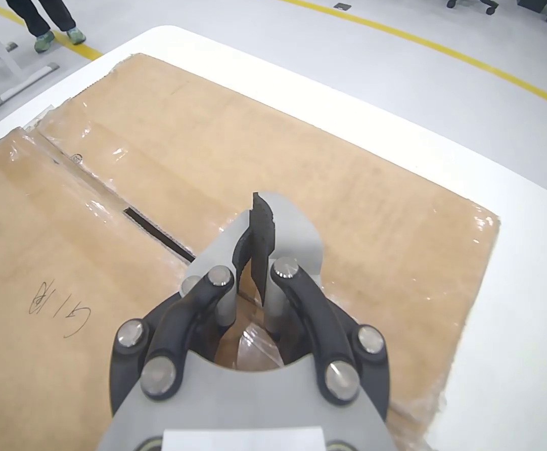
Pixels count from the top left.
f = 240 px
Can you tell me which is farther away, the dark slit at pixel (158, 235) or the cardboard box at pixel (184, 146)? The cardboard box
How much larger is the depth of the point at (41, 105) than that of the point at (395, 294)? Measure in mm. A rough figure will do. ~282 mm
How much more remote from the camera is the point at (413, 64) than the point at (155, 280)? Measure in mm. A rough figure will do. ~1393 mm
How far is the point at (120, 289) away from the dark slit at pixel (158, 235)? Measure in mm. A rough figure will do. ~33 mm
Which is nearer to the camera, would you say: the point at (78, 54) or the point at (120, 289)? The point at (120, 289)
Give me the range from the camera to the point at (438, 53). Measure in mm. A rough figure will do. ~1595 mm
